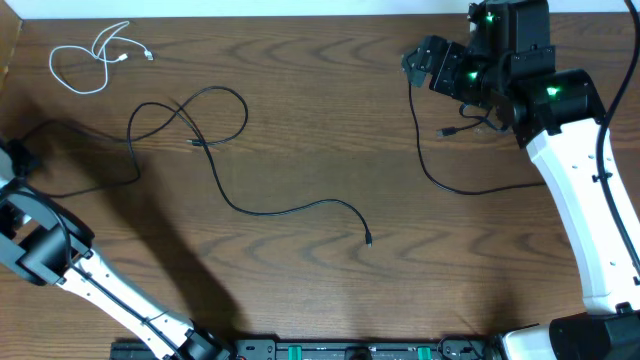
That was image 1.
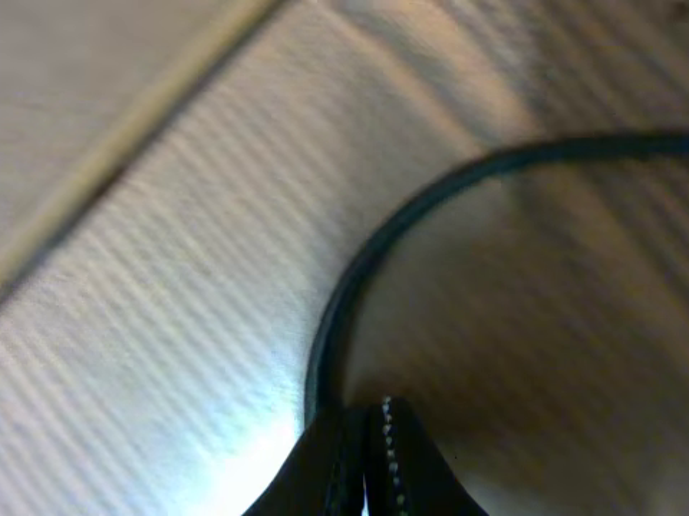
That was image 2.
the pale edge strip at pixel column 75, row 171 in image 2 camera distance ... 12.0 cm
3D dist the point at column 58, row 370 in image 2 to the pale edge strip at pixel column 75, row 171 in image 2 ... 5.2 cm
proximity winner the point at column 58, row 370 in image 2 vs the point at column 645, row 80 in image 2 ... The point at column 645, row 80 in image 2
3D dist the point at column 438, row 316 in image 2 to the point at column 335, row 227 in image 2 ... 3.1 cm
